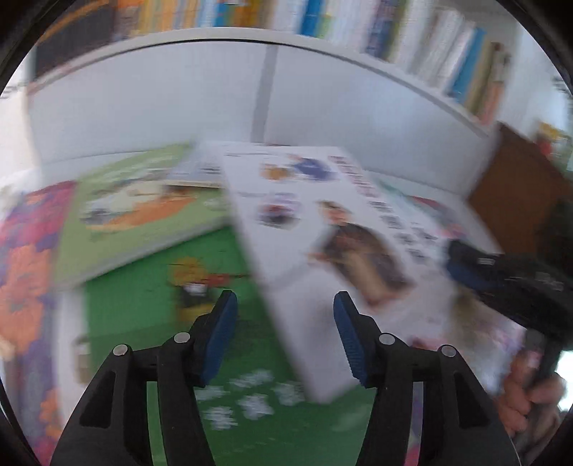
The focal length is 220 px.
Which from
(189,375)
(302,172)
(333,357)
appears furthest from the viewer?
(302,172)

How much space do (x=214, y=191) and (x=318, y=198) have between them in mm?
86

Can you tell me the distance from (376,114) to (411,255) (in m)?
0.241

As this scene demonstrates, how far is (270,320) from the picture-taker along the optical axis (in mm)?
117

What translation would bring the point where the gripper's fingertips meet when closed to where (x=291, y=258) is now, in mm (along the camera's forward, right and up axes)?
(6, 4, 24)

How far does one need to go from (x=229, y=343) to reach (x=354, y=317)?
0.065 metres

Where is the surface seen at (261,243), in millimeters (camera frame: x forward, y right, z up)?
(138, -14, -2)

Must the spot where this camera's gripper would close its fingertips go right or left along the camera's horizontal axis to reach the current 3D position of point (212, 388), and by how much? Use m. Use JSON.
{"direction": "left", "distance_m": 0.035}

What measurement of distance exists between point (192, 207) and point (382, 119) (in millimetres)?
309

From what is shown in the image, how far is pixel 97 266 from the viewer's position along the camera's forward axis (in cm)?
10.4

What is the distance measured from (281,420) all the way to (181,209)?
154mm

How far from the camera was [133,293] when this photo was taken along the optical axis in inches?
4.34

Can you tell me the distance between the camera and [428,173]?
14.49 inches

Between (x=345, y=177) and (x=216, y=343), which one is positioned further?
(x=345, y=177)

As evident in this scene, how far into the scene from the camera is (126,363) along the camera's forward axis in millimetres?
54

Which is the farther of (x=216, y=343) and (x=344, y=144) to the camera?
(x=344, y=144)

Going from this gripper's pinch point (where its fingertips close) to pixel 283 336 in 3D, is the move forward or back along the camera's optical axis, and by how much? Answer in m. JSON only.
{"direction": "back", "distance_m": 0.020}

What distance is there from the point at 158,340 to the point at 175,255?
0.189ft

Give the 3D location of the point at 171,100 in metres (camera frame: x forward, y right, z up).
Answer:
(0.231, -0.158, 0.195)

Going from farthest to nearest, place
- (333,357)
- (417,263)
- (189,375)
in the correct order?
(417,263) > (333,357) > (189,375)

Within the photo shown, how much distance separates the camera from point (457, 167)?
0.354m

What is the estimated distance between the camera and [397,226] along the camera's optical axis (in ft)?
0.604

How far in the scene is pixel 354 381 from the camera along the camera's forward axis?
99 mm

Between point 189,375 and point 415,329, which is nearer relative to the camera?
point 189,375

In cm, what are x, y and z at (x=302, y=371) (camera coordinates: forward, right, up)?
(10.0, 0.9, -6.8)

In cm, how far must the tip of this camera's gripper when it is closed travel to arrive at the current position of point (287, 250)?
3.0

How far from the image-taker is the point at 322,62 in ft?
0.724
